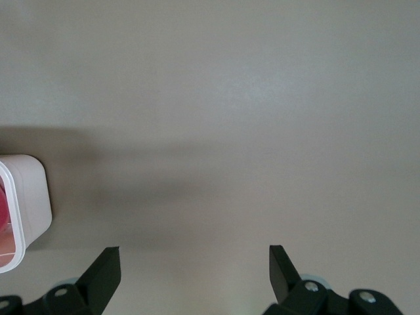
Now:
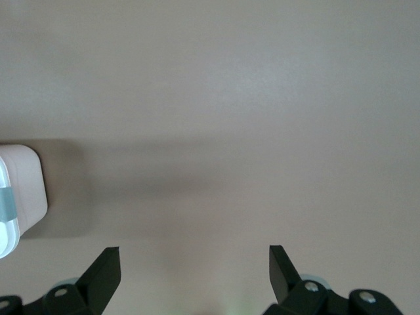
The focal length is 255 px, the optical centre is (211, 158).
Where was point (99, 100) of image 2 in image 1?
[106, 109]
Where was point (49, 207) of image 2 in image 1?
[54, 217]
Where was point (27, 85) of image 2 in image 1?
[32, 94]
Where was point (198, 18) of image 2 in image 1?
[207, 26]
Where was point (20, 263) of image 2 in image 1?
[22, 276]
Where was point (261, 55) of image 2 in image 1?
[270, 64]
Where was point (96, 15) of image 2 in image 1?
[104, 23]
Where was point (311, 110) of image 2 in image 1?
[320, 118]
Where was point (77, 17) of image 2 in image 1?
[84, 25]
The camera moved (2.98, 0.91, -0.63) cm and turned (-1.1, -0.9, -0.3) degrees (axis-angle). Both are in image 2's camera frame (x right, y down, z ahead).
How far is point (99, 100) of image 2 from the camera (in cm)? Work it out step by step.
Same point in image 1: (106, 109)
Lens distortion: small
Corrected for the turn = (106, 109) rotated by (1.1, 0.9, 0.3) degrees = (111, 104)
Shift in x = 111 - 99 = 12 px
Pixels from centre = 111 - 211 = -100 px
Depth = (focal length · move right - pixels from centre · move ahead) / shift = (255 · 2.98 - (-100) · (-0.63)) / 12 = (759.9 - 63) / 12 = 696.9 / 12 = 58.1 cm
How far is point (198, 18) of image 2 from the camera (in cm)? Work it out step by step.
Same point in image 1: (207, 26)
Lens distortion: small
Corrected for the turn = (207, 26) rotated by (1.1, 0.9, 0.3) degrees = (212, 20)
Shift in x = 212 - 198 = 14 px
Pixels from centre = 212 - 211 = 1 px
Depth = (focal length · move right - pixels from centre · move ahead) / shift = (255 · 2.98 - 1 · (-0.63)) / 14 = (759.9 - (-0.63)) / 14 = 760.53 / 14 = 54.3 cm
